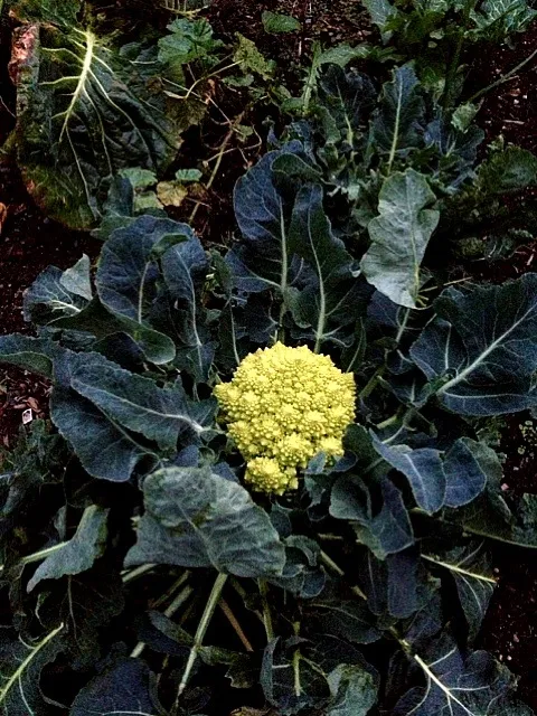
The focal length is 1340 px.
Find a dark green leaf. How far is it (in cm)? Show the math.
Location: (85, 119)
Opposite edges: (81, 29), (92, 224)
Size in the image = √((92 − 81)² + (224 − 29)²) = 195 px
Real size ≈ 24.0 cm
Depth = focal length × real size / size in the image = 1340 × 24.0 / 195 = 164.9 cm
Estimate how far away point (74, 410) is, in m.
1.248
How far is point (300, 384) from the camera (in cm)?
131.3
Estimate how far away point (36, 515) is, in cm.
133.5
